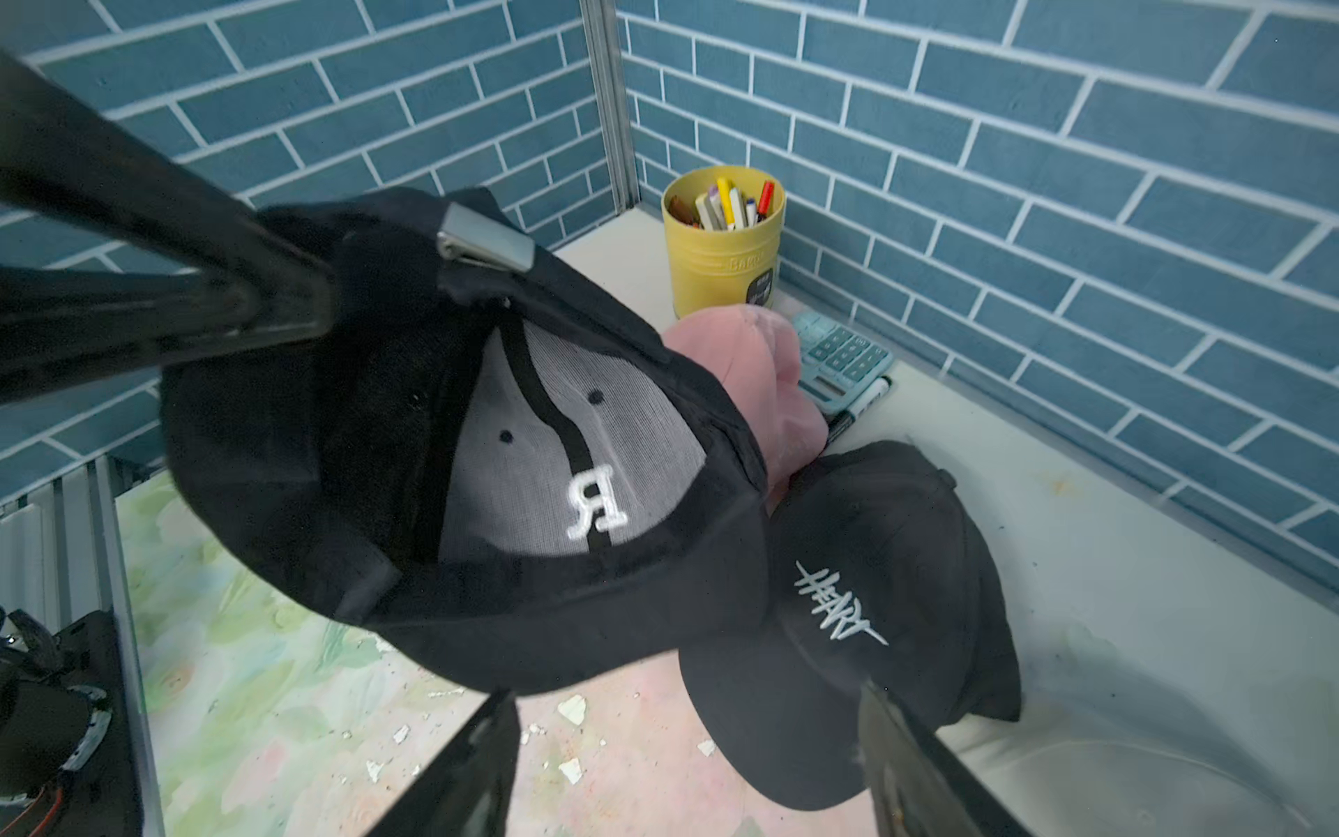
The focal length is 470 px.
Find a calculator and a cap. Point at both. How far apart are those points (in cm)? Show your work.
Calculator: at (844, 358), depth ≈ 50.5 cm
Cap: at (886, 608), depth ≈ 32.9 cm
Offset in the image plane ≈ 19.2 cm
Depth offset = 50.5 − 32.9 = 17.6 cm
Total distance = √(offset in the image plane² + depth offset²) = √(19.2² + 17.6²) = 26.0 cm
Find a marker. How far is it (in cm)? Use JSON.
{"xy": [844, 420], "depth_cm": 47.4}
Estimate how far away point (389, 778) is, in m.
0.334
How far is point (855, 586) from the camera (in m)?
0.338
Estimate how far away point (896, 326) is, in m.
0.555
